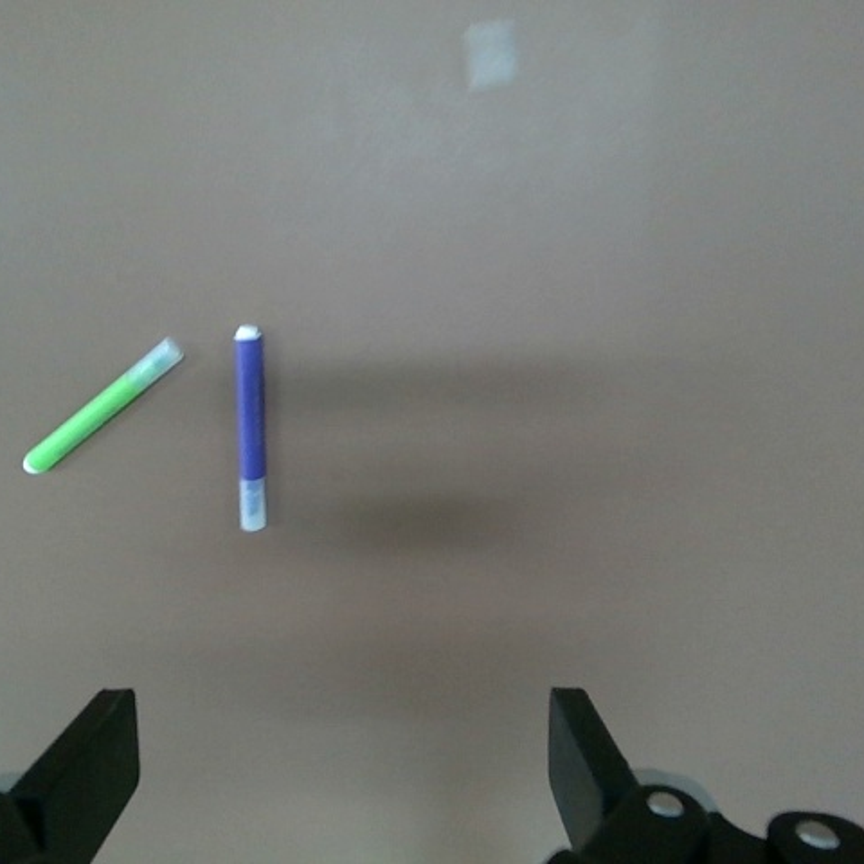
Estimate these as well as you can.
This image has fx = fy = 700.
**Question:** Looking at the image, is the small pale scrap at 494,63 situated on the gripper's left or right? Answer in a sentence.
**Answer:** To line up with the small pale scrap at 494,63, the gripper must shift right.

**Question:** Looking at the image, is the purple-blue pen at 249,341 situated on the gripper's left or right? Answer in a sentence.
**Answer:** To line up with the purple-blue pen at 249,341, the gripper must shift left.

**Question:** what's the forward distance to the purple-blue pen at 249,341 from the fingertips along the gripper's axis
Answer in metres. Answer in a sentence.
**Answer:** Projected onto the approach axis, the distance from the fingertips to the purple-blue pen at 249,341 comes to 0.270 m.

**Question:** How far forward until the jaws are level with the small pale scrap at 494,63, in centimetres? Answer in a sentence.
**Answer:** Depth-wise, along the approach, the small pale scrap at 494,63 lies in front of the fingers by 24.2 cm.

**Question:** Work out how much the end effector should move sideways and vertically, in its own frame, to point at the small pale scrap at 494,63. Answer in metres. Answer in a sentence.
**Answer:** In the tool frame, pointing the fingers straight at the small pale scrap at 494,63 calls for a shift of 0.068 m to the right and 0.250 m up.

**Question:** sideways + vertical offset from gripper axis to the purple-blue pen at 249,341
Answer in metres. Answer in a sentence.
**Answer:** In the gripper's own frame, pointing the fingers straight at the purple-blue pen at 249,341 calls for a shift of 0.075 m to the left and 0.099 m up.

